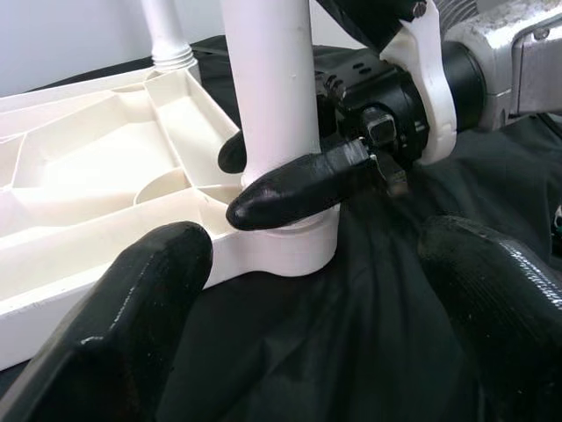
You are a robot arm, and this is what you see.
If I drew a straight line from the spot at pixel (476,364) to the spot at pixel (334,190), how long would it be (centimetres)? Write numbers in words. Nine centimetres
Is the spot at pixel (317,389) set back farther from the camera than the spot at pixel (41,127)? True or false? False
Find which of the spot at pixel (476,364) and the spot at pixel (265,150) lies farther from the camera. The spot at pixel (265,150)
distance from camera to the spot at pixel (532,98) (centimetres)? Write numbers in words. Seventeen centimetres
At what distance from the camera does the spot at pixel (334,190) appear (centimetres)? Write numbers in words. Sixteen centimetres
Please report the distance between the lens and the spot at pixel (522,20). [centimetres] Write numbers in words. Sixteen centimetres
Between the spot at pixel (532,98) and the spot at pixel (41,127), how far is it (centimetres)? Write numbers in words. Thirty-six centimetres
